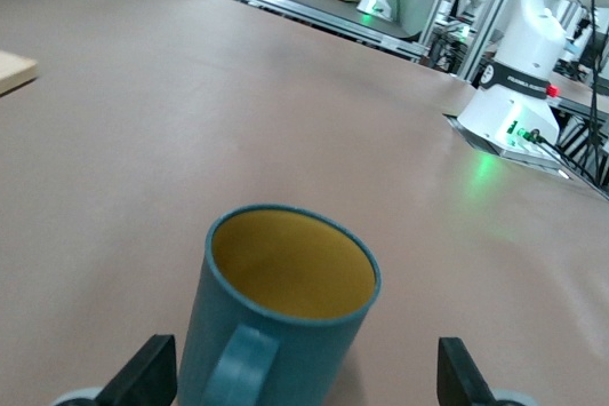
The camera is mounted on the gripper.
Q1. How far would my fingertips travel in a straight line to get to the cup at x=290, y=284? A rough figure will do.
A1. Approx. 7 cm

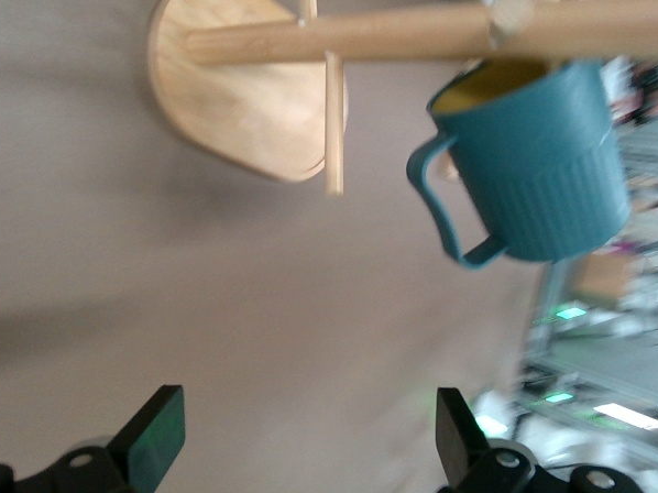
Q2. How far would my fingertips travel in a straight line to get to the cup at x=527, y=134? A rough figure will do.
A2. Approx. 14 cm

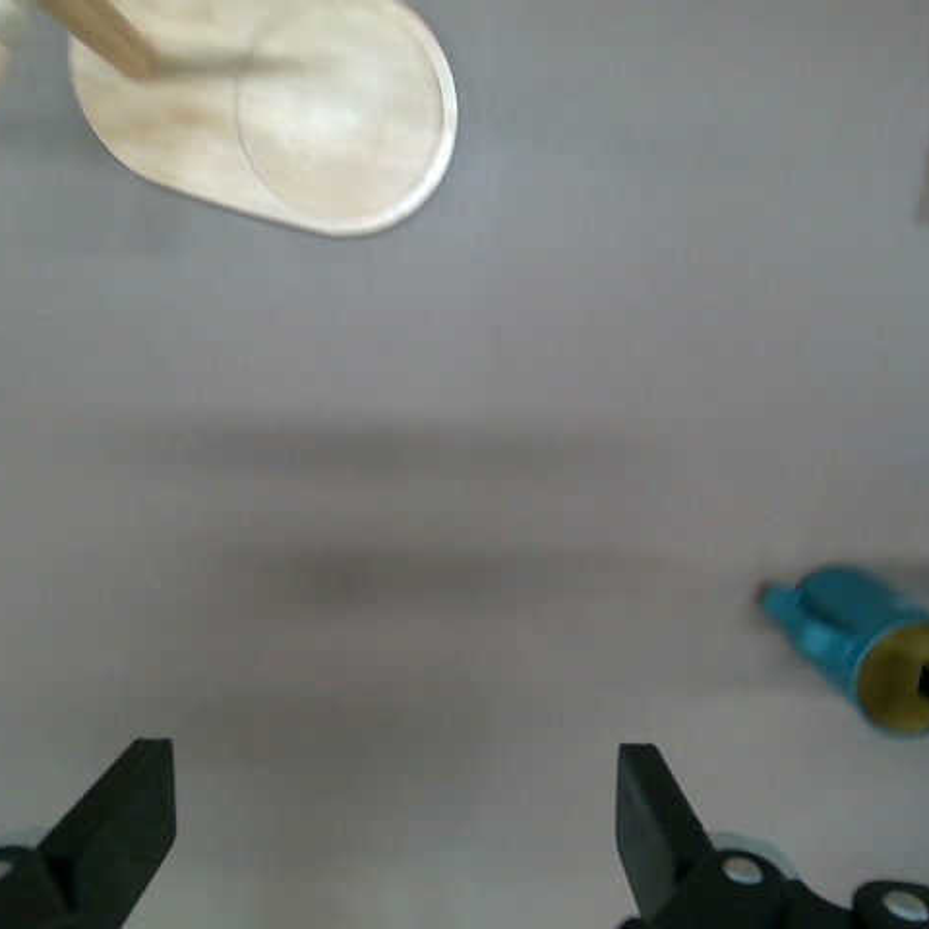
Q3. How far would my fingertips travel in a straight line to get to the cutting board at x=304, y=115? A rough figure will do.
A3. Approx. 38 cm

